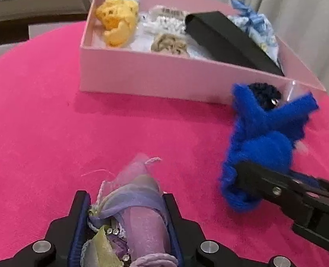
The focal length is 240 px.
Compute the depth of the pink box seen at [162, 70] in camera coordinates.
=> 20.0 cm
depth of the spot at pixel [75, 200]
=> 10.2 cm
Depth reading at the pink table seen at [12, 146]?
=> 15.8 cm
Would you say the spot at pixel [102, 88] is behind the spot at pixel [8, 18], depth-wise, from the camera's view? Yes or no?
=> no
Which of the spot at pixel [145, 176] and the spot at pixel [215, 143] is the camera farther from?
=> the spot at pixel [215, 143]
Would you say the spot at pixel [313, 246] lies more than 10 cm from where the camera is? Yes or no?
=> yes
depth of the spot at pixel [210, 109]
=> 23.0 cm
